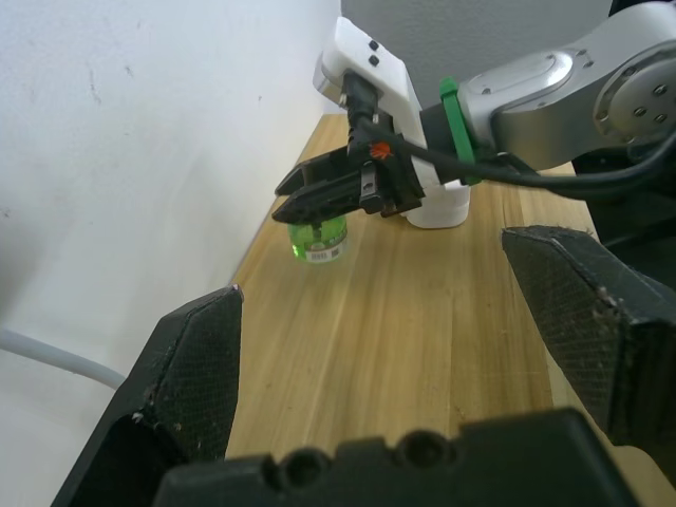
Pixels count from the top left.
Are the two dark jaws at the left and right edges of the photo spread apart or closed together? They are spread apart, with a wide gap between them.
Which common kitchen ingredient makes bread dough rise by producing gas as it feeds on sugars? Yeast
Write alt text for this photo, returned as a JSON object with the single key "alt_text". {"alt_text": "View from a robot's wrist camera of a white and grey robot arm with a black gripper reaching over a wooden table beside a white wall, near a small green item."}
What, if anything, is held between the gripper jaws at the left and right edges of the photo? Nothing is held between those jaws.
How wide must the gripper open to fit around the object at (316, 242)? No need to be exact. I'd say 4 cm.
